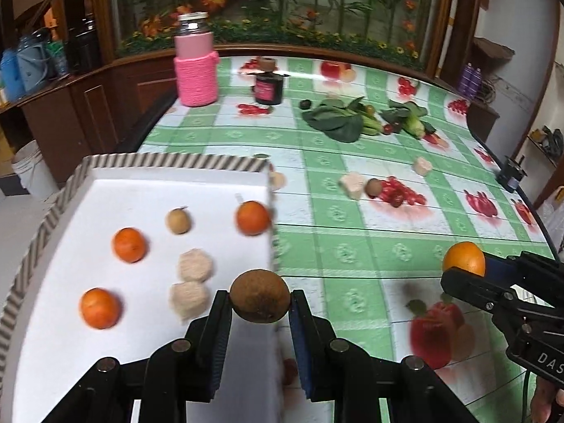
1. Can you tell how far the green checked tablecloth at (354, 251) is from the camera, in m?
approx. 0.239 meters
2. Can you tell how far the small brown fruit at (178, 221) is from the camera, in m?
approx. 0.223 meters
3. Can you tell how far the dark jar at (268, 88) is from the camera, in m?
approx. 0.421 meters
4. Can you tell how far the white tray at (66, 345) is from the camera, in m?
approx. 0.150 meters
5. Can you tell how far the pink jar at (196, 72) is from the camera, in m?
approx. 0.378 meters
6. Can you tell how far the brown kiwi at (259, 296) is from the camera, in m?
approx. 0.109 meters
